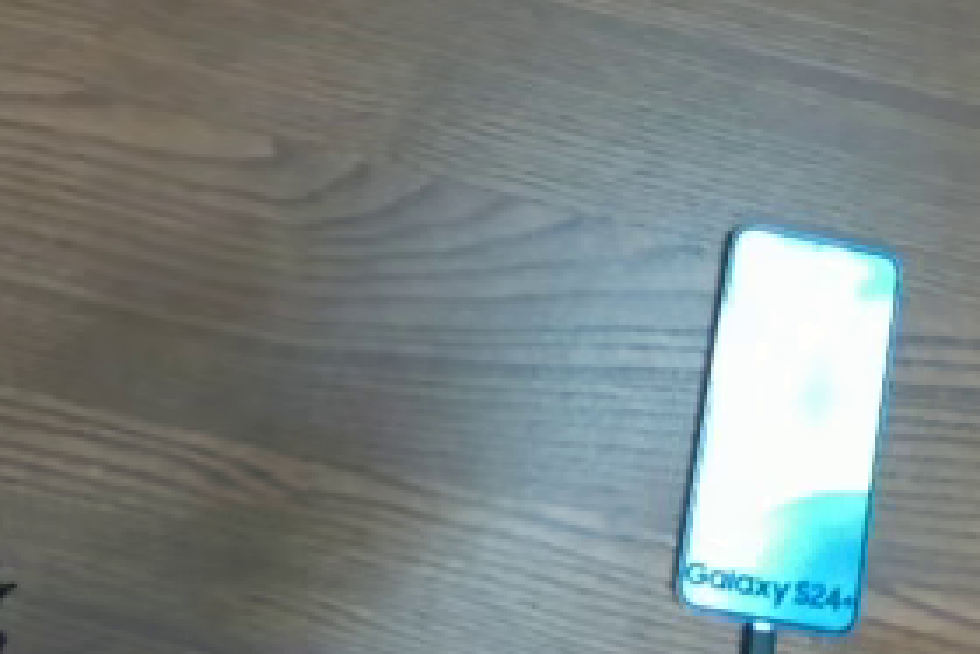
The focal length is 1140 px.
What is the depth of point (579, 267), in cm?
48.3
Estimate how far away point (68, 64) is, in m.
0.473
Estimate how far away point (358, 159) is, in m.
0.481
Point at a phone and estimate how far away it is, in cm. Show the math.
Location: (778, 526)
Edges: (763, 620), (817, 239)
Span in the image = √((817 − 763)² + (620 − 239)²) = 385 px
Real span ≈ 15.8 cm
Distance = focal length × real span / span in the image = 1140 × 15.8 / 385 = 46.8 cm
